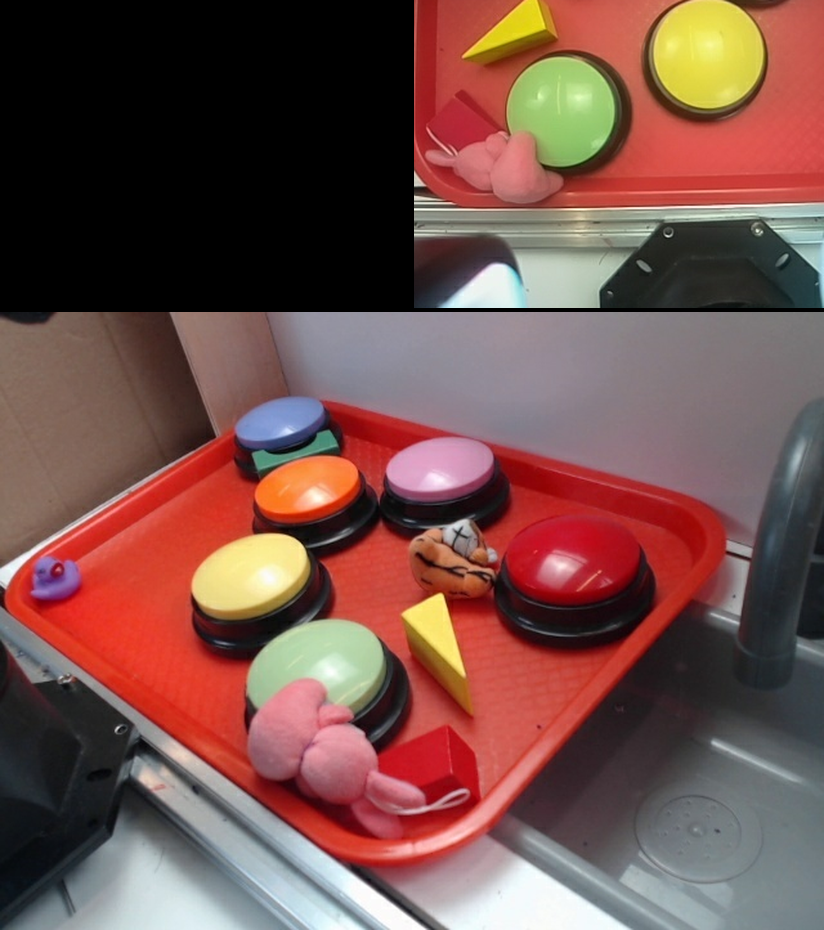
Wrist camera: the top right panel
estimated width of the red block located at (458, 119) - 3 centimeters
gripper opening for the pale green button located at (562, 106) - 7 centimeters
